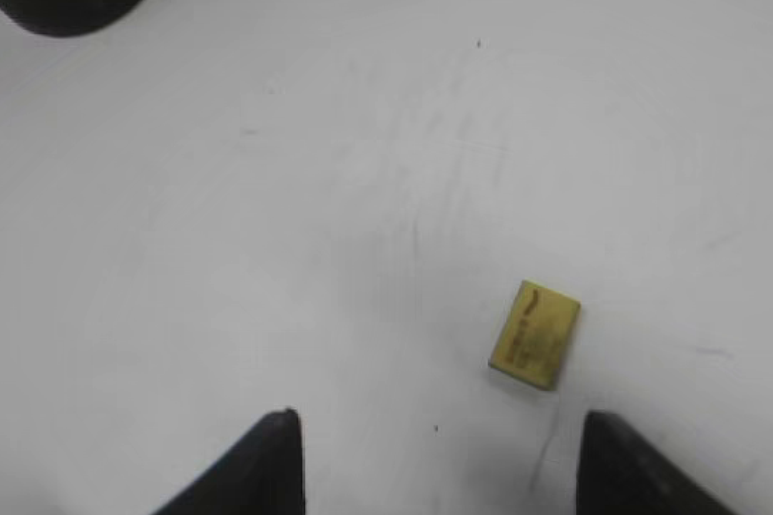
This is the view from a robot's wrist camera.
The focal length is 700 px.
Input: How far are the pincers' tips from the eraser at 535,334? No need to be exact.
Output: 12 centimetres
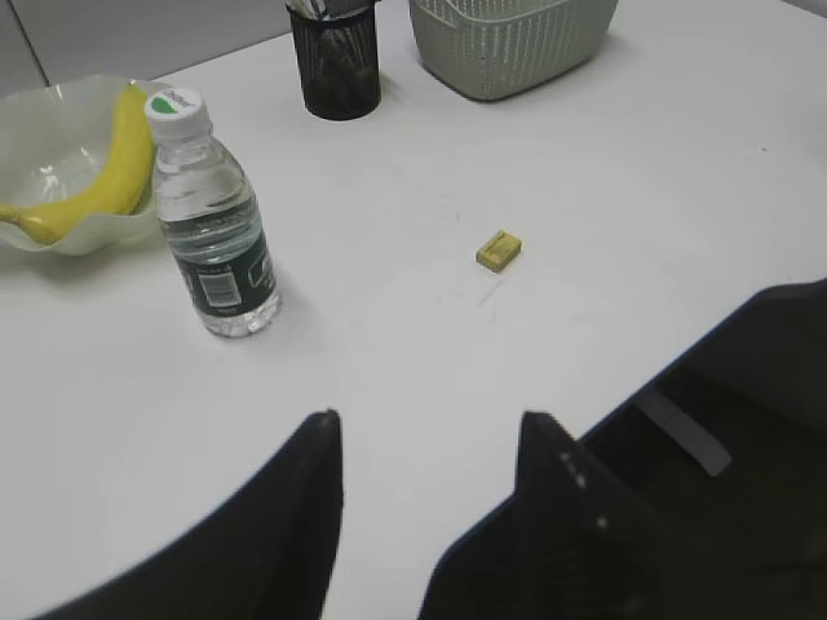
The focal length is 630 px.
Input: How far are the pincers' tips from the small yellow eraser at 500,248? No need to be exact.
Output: 38 centimetres
